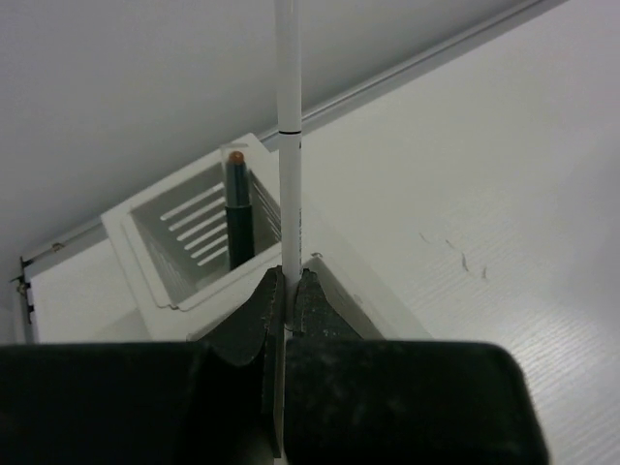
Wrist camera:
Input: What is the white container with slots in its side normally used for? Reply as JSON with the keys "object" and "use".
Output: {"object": "white slotted container", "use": "holding and organising small items"}
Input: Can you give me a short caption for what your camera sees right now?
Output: Gripper holding a pale stick upright
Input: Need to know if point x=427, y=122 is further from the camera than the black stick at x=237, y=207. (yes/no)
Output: yes
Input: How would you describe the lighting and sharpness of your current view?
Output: The view is rather dim and greyish, and looks a little soft and grainy.
